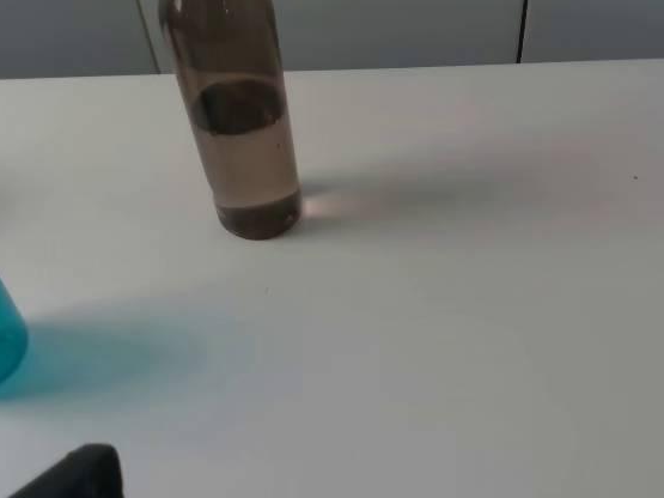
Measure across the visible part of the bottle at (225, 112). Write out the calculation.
Real span ≈ 5.9 cm
Edge pixels: (189, 119), (286, 102)
Span in the image = sqrt((286 - 189)^2 + (119 - 102)^2) = 98 px
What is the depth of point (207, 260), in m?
0.502
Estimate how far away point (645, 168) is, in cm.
55.5
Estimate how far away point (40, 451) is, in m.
0.408
